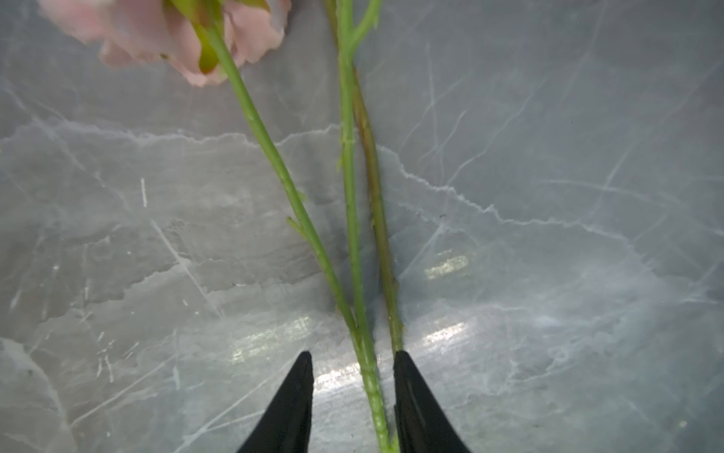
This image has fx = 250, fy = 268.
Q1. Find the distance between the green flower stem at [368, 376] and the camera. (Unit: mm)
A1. 116

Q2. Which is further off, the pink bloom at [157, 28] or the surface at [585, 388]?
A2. surface at [585, 388]

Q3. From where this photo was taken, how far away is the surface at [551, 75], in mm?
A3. 99

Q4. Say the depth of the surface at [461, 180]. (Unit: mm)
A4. 105

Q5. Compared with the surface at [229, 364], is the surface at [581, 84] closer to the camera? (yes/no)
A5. yes

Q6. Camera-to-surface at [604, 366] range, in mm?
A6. 111

